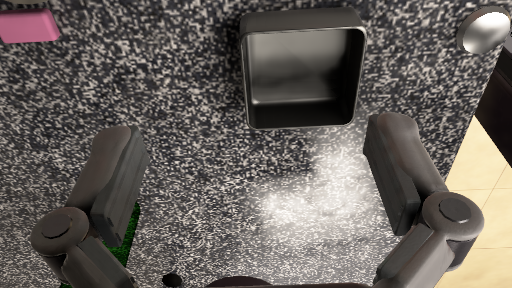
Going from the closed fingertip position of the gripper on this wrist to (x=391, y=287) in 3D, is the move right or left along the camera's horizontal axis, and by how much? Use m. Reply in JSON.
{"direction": "right", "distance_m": 0.028}

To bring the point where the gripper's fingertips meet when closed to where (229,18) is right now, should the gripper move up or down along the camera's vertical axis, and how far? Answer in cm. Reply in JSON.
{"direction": "up", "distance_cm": 10.5}

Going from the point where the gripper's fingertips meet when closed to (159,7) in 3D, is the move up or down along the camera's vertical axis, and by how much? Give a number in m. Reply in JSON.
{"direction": "up", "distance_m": 0.112}

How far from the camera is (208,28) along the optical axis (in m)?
0.327

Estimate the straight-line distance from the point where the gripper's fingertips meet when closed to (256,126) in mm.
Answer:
234

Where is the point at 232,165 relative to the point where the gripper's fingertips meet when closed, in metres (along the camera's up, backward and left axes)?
(-0.028, -0.322, 0.027)

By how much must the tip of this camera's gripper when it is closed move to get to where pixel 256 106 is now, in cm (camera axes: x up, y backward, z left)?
(3.5, -25.6, -0.1)

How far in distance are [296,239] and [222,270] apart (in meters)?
0.142

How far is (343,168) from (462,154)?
4.910ft

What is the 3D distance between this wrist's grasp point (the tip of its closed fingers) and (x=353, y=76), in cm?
23.4

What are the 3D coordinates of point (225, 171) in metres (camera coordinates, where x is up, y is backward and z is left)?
(-0.033, -0.449, 0.036)

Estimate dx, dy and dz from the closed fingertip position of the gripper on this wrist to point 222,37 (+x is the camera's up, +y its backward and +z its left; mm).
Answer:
(92, -212, 29)

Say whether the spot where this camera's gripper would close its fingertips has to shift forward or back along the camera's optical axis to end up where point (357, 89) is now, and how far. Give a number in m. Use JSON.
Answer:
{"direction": "forward", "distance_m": 0.203}

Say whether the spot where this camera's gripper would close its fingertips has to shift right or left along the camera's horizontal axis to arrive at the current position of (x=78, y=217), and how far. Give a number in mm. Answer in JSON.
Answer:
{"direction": "left", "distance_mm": 42}

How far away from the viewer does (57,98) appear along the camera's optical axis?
37.5cm

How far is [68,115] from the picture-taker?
1.278 feet

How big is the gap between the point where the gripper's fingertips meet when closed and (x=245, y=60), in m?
0.217

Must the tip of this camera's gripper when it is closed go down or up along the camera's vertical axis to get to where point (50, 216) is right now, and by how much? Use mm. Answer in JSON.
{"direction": "down", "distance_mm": 20}

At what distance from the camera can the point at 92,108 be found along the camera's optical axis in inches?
15.11

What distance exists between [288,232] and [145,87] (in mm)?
291
